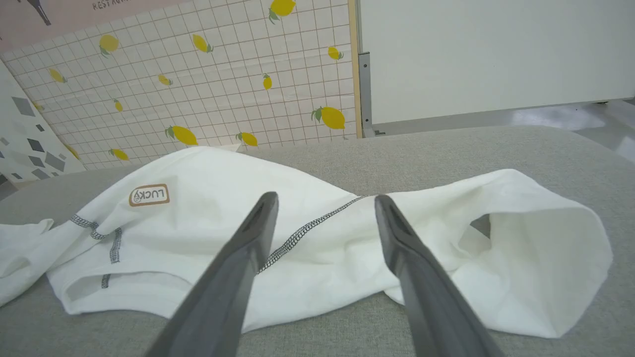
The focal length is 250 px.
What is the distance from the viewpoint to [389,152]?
0.328 metres

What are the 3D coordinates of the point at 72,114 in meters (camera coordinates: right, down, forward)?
(-0.969, -0.250, 0.933)

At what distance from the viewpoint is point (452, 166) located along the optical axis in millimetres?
281

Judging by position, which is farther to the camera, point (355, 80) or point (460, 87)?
point (460, 87)

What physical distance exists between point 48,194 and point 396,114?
3.480 ft

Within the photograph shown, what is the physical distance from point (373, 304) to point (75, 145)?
1401 mm

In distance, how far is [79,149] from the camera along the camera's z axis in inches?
40.72

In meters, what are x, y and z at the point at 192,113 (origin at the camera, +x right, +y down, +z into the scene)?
(-0.459, -0.236, 0.901)

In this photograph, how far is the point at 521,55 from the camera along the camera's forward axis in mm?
864

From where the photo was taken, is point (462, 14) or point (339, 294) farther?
point (462, 14)

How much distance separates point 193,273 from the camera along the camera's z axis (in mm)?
207

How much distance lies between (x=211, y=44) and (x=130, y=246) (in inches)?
28.45

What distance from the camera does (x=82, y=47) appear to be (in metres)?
0.778

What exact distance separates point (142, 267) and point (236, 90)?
0.737 metres

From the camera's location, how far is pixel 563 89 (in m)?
0.917

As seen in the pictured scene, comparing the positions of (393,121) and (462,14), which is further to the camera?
(393,121)

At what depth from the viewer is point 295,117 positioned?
88.1 centimetres
